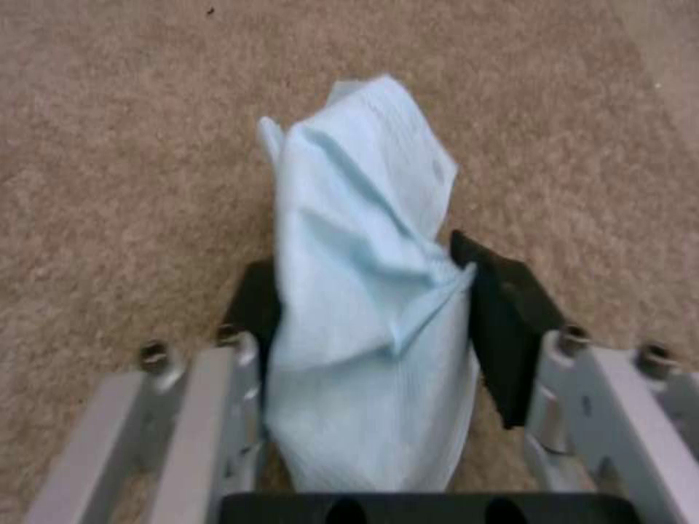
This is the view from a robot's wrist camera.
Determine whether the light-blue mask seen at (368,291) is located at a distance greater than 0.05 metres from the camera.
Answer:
yes
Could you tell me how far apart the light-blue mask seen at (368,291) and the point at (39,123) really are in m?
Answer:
roughly 0.173 metres
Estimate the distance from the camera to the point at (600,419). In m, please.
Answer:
roughly 0.064 metres
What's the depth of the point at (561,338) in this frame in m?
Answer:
roughly 0.077 metres
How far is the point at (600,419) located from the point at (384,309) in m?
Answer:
roughly 0.059 metres
